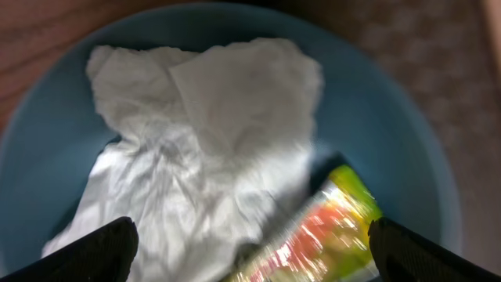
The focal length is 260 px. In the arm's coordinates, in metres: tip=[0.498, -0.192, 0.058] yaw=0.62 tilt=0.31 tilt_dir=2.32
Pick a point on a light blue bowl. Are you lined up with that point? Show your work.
Light blue bowl: at (373, 126)
Where the gripper would land: (253, 194)
Offset right in the image ≈ 0.053 m
Offset up in the image ≈ 0.038 m
Image right, in the arm's axes = (cos(yaw), sin(yaw)) = (cos(0.62), sin(0.62)) = (0.814, 0.581)
Image up, in the arm's axes = (-sin(yaw), cos(yaw)) = (-0.581, 0.814)
Move = offset right * image right + offset up * image up = 0.053 * (0.814, 0.581) + 0.038 * (-0.581, 0.814) = (0.021, 0.062) m
Goal = tip + move = (0.498, -0.192) + (0.021, 0.062) = (0.519, -0.130) m
Length of the move = sqrt(0.021^2 + 0.062^2) = 0.065 m
Lined up (within 0.02 m)? 0.065 >= 0.02, so no
